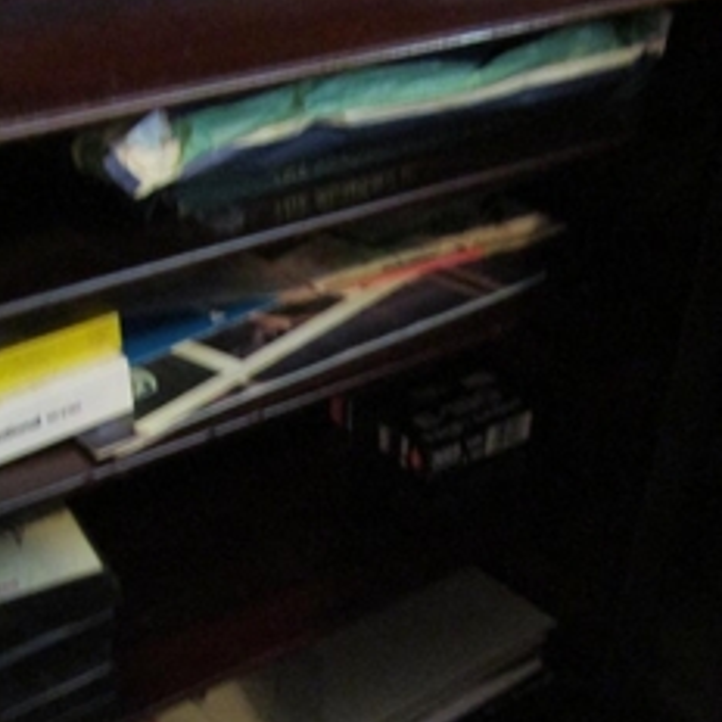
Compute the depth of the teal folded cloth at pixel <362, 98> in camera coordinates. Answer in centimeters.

From the viewpoint of this photo, the teal folded cloth at pixel <362, 98> is 64.5 centimeters away.

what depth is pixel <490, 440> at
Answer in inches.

Measured from the camera, pixel <490, 440> is 36.9 inches away.

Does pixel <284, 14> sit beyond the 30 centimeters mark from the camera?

yes

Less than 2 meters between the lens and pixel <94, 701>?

yes

